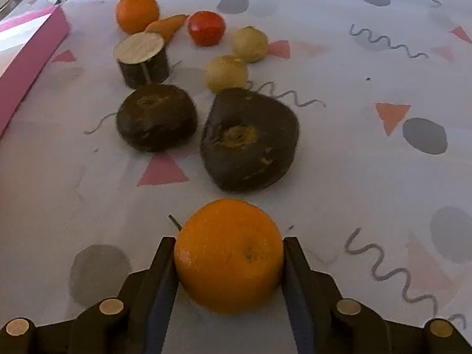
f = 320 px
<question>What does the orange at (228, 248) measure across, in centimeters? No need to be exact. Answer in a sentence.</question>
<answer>Width-wise, the orange at (228, 248) comes in at 4 centimeters.</answer>
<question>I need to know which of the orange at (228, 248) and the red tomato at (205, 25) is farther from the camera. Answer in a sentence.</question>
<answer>From the camera's viewpoint, the farther of the orange at (228, 248) and the red tomato at (205, 25) is the red tomato.</answer>
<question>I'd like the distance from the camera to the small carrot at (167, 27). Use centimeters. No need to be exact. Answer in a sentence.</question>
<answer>The estimated depth of the small carrot at (167, 27) from the camera is 24 centimeters.</answer>
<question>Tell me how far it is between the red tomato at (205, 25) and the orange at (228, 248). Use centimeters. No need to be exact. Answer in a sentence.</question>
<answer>The segment joining the red tomato at (205, 25) and the orange at (228, 248) has a length of 18 centimeters.</answer>
